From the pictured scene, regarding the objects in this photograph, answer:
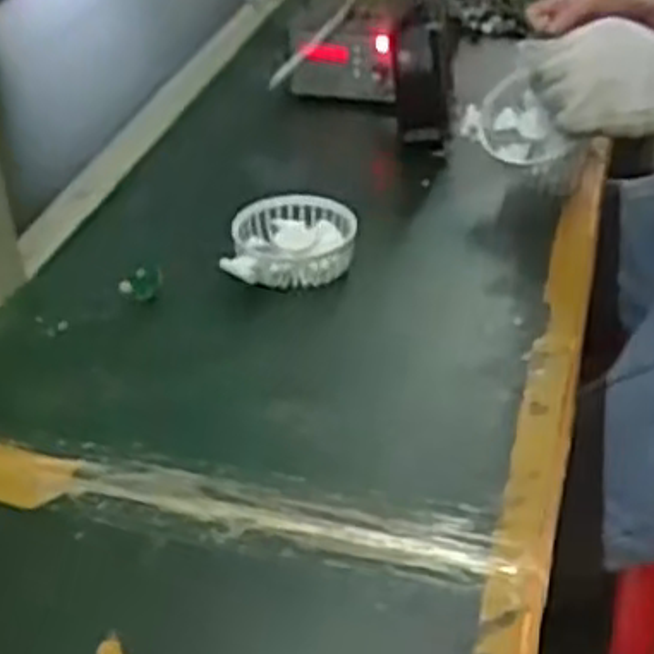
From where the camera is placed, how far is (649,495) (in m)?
0.927

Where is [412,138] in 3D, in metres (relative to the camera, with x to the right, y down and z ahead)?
(0.078, -0.170, 0.971)

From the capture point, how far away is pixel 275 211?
819mm

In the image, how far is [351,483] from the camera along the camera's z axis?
608mm

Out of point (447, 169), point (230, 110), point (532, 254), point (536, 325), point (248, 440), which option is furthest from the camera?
point (230, 110)

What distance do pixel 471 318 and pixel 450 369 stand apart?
0.067 meters

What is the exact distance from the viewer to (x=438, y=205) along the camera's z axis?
2.994ft

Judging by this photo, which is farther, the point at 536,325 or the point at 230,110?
the point at 230,110

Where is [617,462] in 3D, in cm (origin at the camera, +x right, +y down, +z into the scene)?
(25.9, 12.1, 94.6)

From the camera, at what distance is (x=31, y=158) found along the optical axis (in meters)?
1.637

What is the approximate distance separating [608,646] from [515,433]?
71.6cm

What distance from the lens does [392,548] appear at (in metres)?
0.565

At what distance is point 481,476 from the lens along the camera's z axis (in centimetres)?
60.9

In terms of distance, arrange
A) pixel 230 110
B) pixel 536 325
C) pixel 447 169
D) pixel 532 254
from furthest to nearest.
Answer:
1. pixel 230 110
2. pixel 447 169
3. pixel 532 254
4. pixel 536 325

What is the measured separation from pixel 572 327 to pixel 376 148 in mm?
408

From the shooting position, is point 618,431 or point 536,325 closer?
point 536,325

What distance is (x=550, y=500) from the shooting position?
0.597 m

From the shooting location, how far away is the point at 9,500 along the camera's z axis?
1.963 feet

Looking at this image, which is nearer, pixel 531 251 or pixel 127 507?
pixel 127 507

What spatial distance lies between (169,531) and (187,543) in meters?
0.013

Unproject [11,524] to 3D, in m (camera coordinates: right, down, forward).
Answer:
(-0.177, 0.110, 0.587)

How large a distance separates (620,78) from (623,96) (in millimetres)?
16

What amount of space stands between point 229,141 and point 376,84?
0.164m
